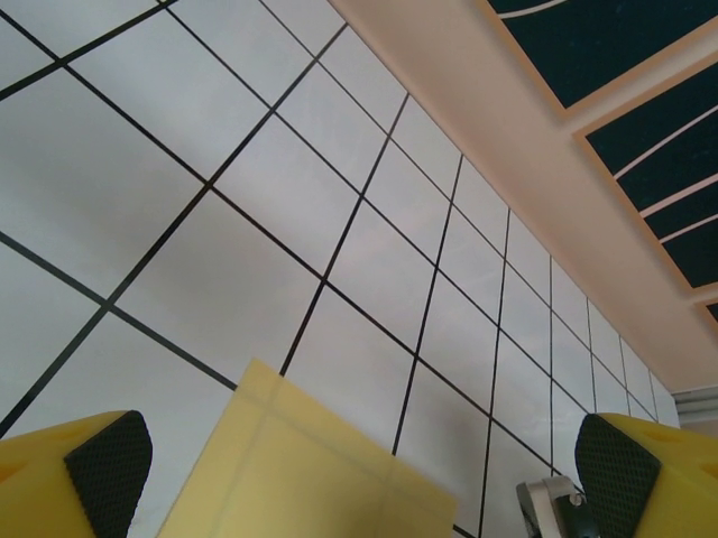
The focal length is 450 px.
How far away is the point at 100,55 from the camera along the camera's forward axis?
25.9cm

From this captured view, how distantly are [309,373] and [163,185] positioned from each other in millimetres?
142

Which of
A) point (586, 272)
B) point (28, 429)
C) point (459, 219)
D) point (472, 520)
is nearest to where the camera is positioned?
point (28, 429)

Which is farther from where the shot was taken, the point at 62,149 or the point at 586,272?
the point at 586,272

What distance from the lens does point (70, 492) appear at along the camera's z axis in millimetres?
71

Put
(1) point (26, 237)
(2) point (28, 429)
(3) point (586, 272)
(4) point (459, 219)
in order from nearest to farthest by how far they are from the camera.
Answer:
(2) point (28, 429) → (1) point (26, 237) → (4) point (459, 219) → (3) point (586, 272)

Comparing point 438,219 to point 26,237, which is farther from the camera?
point 438,219

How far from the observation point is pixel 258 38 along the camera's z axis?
36.3 cm

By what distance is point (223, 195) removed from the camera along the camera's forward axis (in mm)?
282

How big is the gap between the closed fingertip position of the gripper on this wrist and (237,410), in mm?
162

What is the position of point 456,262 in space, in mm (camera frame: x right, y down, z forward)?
(98, -9, 441)

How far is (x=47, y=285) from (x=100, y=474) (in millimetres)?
155

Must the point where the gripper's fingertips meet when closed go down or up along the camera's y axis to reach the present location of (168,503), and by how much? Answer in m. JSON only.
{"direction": "down", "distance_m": 0.071}

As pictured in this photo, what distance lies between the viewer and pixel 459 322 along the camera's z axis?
0.407m

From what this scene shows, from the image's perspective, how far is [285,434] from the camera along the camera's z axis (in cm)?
25.0

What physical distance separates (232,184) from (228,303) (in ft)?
0.273

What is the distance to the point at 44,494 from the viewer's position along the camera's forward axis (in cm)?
6.6

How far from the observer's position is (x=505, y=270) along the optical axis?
50.7 cm

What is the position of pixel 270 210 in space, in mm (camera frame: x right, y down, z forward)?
(-59, -42, 304)

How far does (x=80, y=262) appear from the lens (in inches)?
8.31

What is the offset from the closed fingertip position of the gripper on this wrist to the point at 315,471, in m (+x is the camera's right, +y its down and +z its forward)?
(-0.025, 0.081, 0.161)

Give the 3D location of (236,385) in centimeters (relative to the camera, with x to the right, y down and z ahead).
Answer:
(-6.6, 6.2, 24.1)

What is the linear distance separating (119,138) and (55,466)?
0.226 metres

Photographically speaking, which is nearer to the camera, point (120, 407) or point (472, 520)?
point (120, 407)

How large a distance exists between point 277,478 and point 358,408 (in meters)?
0.073

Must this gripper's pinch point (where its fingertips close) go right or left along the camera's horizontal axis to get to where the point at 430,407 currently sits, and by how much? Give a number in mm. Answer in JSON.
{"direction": "right", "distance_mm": 55}

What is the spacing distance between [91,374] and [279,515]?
0.388ft
